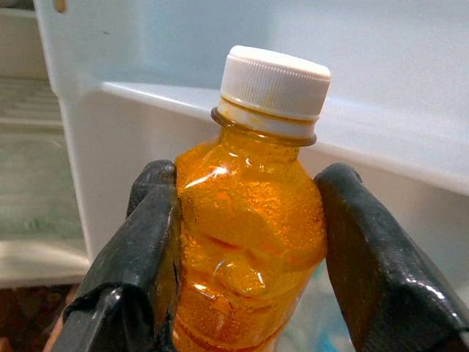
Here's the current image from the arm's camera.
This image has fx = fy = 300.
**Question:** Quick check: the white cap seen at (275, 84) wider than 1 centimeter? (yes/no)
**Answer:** Yes

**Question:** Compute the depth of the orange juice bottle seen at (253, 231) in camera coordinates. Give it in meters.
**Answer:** About 0.077 meters

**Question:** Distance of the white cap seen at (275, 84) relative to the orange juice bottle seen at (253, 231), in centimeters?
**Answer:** About 3.7 centimeters

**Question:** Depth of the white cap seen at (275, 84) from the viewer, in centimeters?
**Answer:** About 7.1 centimeters

